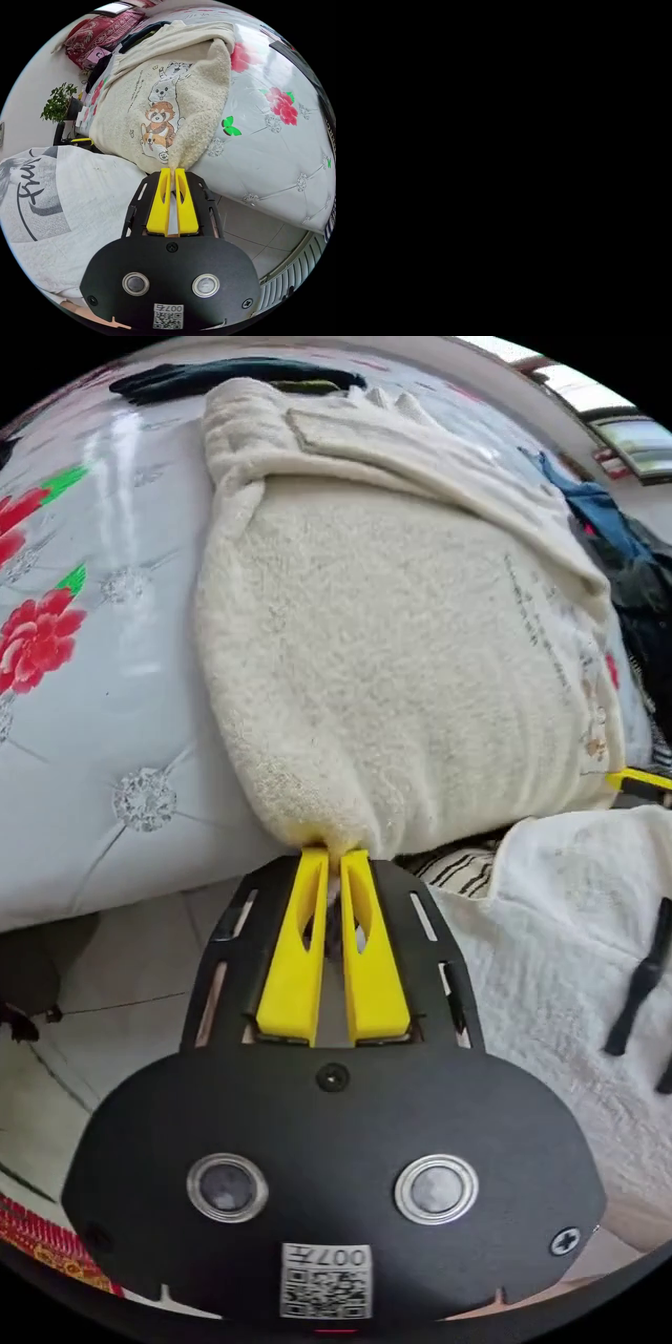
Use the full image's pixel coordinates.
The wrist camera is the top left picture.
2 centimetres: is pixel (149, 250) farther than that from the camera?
yes

